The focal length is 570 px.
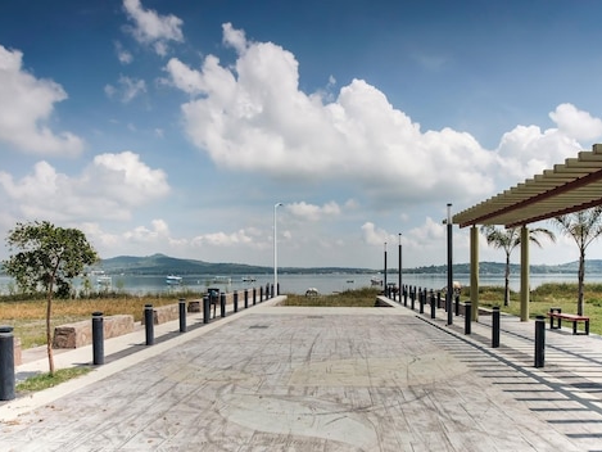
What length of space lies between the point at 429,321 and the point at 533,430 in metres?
14.0

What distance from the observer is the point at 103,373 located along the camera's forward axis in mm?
10439

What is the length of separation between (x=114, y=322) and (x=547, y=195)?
11720mm

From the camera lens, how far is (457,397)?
8210 millimetres

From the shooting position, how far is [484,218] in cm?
1934

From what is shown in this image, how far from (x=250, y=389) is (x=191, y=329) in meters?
9.14

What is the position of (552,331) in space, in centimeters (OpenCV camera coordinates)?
(747, 315, 1658)

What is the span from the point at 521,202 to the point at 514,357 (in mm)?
5276

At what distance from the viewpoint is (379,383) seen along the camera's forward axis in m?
9.28

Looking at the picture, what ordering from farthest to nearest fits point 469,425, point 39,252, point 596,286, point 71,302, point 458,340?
1. point 596,286
2. point 71,302
3. point 458,340
4. point 39,252
5. point 469,425

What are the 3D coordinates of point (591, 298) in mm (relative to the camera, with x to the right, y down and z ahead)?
(17817, 4459, 34153)

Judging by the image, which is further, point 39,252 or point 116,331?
point 116,331

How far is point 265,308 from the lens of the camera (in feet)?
89.4

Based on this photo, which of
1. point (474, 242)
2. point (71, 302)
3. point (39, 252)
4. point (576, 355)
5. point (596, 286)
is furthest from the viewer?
point (596, 286)

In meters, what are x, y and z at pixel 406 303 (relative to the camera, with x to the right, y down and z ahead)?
(5.50, 4.05, 29.56)

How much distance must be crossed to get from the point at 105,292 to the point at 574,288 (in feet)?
120

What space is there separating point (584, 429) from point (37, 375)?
8626mm

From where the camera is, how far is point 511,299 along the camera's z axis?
121 feet

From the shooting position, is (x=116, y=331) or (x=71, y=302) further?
(x=71, y=302)

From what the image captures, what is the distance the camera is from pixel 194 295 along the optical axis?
38.2 meters

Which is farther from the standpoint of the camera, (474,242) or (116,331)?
(474,242)

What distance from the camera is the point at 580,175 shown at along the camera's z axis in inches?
447

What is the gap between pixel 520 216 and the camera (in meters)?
18.5
